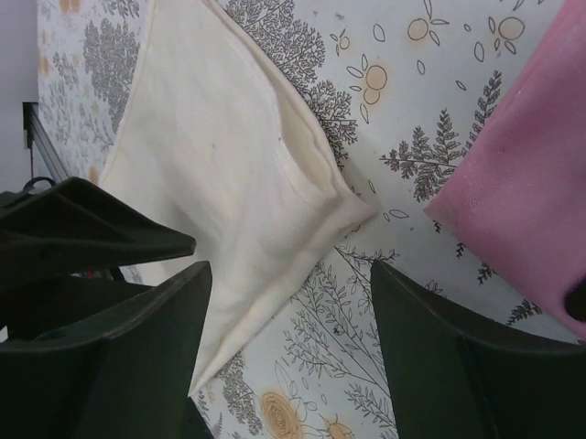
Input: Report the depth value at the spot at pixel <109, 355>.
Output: 6.9 centimeters
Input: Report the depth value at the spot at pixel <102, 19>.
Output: 34.9 centimeters
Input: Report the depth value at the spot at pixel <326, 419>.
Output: 21.4 centimeters
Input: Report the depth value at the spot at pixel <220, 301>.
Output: 20.8 centimeters
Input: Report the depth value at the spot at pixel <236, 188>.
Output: 23.9 centimeters
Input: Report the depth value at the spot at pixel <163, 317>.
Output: 9.7 centimeters
